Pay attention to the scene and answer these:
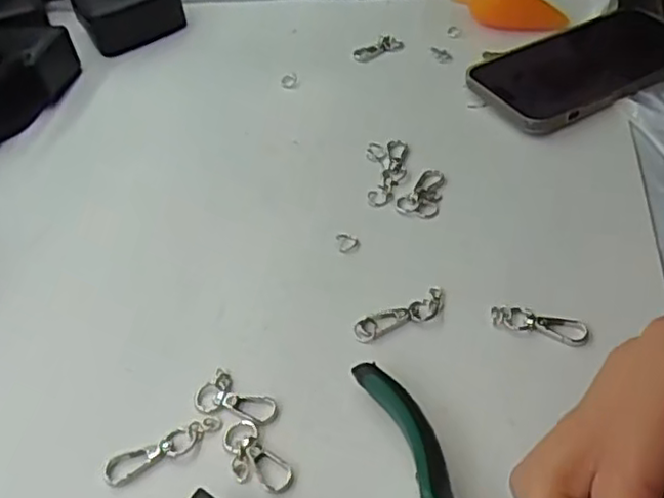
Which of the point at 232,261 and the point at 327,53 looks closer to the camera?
the point at 232,261

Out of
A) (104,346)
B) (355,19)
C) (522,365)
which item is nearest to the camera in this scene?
(522,365)

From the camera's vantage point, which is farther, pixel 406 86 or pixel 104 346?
pixel 406 86

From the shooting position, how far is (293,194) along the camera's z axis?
428 millimetres

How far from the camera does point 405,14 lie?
546 mm

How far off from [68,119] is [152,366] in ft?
0.809

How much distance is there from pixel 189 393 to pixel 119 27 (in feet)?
1.152

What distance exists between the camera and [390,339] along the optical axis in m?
0.337

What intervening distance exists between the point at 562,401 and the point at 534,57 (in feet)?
0.861

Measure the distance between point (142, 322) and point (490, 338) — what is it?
17.7 centimetres

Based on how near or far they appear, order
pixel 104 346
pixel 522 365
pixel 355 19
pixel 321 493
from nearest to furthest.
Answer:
pixel 321 493, pixel 522 365, pixel 104 346, pixel 355 19

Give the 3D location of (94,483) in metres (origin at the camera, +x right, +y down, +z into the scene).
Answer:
(-0.100, 0.099, 0.304)

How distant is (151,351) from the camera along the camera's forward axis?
35.3cm

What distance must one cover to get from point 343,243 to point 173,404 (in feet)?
0.409

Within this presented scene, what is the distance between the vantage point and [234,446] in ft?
1.003

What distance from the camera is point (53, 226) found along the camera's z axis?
43.0 centimetres

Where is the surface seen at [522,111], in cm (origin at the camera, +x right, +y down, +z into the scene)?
(12.0, -8.7, 43.3)

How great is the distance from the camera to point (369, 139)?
45.5 cm

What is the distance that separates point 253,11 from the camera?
0.601 meters

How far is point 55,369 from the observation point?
1.161 ft

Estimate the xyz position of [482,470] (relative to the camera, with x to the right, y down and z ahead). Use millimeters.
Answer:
(63, 93, 286)

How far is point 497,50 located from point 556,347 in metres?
0.267
